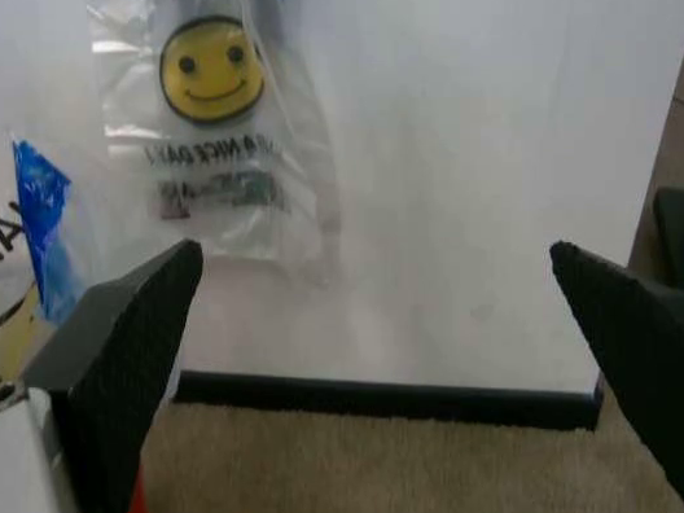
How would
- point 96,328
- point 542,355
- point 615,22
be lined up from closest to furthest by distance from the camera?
1. point 96,328
2. point 615,22
3. point 542,355

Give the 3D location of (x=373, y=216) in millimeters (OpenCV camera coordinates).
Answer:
(44, -43, 603)

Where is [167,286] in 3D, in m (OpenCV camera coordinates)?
(-0.043, 0.006, 0.102)

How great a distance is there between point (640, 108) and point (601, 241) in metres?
0.146

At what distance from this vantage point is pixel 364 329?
0.691 m

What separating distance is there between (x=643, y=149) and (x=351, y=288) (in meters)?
0.416

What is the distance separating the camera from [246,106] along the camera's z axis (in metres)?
0.539

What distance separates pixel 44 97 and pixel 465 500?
741 millimetres

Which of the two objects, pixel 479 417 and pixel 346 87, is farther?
pixel 479 417

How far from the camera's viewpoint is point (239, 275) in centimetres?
66.9

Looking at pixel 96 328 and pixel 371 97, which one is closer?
pixel 96 328

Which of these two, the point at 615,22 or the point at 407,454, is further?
the point at 407,454

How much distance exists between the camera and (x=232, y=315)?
2.305 ft

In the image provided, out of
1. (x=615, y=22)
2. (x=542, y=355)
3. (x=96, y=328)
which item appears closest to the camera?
(x=96, y=328)

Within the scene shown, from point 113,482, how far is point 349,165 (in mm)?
520

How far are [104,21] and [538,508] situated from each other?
764 millimetres

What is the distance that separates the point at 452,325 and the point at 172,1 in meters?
0.518

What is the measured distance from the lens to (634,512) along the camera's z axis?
0.609 metres

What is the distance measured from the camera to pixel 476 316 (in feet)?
2.160

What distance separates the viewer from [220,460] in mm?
709

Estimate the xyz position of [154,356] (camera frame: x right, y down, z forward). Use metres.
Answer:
(-0.043, 0.017, 0.095)

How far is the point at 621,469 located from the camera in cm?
64.9

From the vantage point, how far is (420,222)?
1.966 ft
